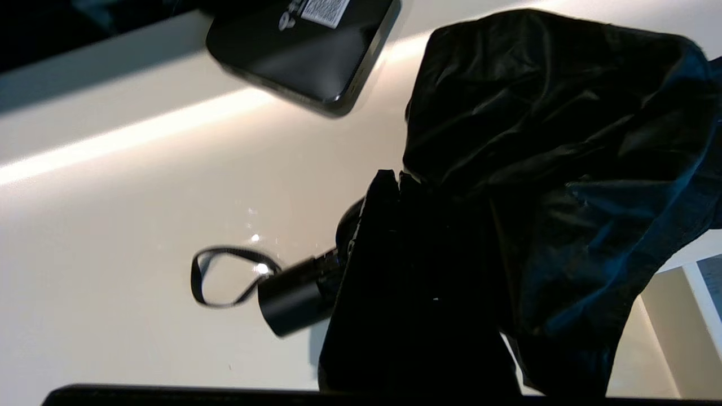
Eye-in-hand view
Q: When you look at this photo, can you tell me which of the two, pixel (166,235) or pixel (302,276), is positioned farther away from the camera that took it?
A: Pixel (166,235)
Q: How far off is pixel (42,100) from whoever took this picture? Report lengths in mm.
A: Approximately 281 mm
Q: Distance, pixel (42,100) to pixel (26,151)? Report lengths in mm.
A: Approximately 42 mm
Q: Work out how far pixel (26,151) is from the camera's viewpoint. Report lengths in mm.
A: Approximately 278 mm
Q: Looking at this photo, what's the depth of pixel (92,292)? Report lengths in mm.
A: Approximately 259 mm
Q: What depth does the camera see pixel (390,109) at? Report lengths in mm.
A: Approximately 261 mm
